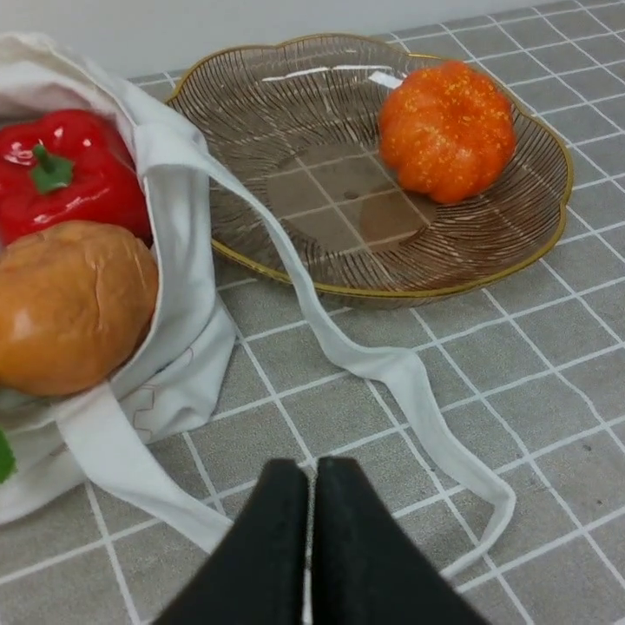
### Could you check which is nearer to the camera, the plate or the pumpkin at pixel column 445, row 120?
The pumpkin

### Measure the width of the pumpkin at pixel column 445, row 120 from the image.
8.2 centimetres

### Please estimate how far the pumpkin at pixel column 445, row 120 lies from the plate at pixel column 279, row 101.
12.4 centimetres

